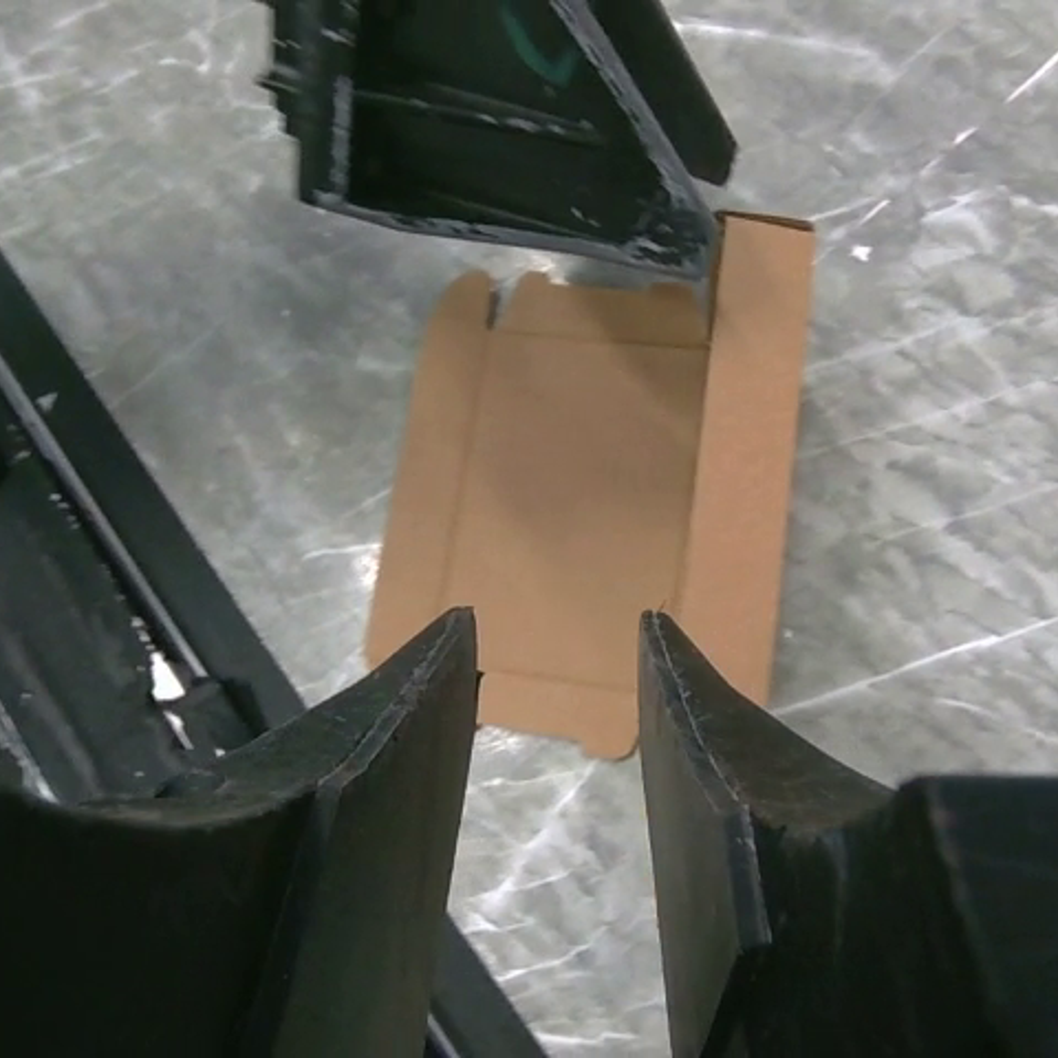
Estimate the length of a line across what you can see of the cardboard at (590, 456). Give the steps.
True size ~ 16.0 cm
Endpoints: (561, 737), (608, 290)
Apparent size = sqrt((608 - 561)**2 + (737 - 290)**2) = 449 px
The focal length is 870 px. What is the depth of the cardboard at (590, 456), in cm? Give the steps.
Depth = focal length * true size / apparent size = 870 * 16.0 / 449 = 31.0 cm
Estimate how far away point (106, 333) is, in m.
0.354
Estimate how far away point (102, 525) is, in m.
0.339
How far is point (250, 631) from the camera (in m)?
0.320
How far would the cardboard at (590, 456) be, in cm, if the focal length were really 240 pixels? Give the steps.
Depth = focal length * true size / apparent size = 240 * 16.0 / 449 = 8.6 cm
